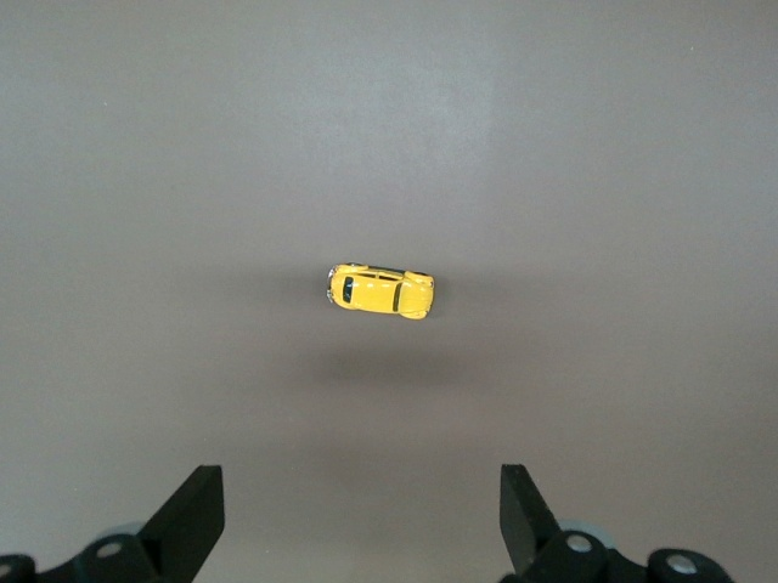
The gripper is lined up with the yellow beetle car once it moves 2.4 cm left and 4.6 cm up.
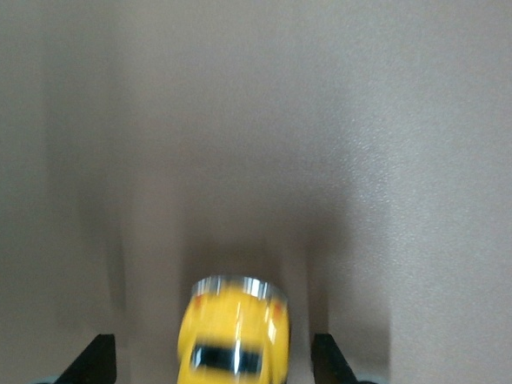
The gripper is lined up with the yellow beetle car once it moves 1.0 cm right and 2.4 cm up.
